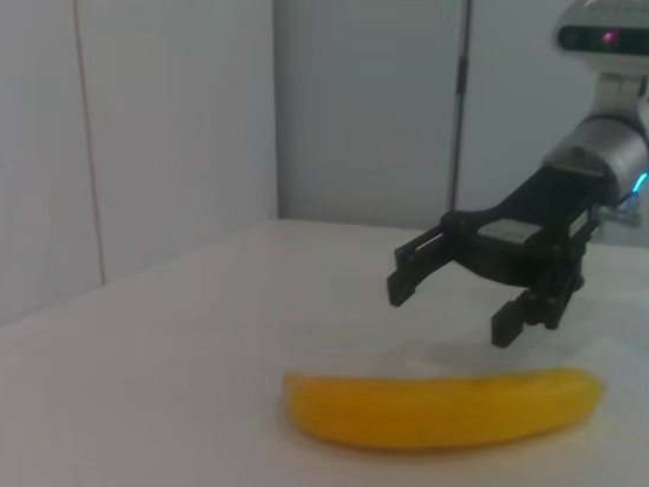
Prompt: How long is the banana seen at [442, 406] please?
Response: Around 18 cm long.

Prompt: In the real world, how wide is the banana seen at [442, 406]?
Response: The banana seen at [442, 406]: about 4 cm.

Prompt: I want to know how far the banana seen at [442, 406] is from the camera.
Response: Depth: 38 cm.

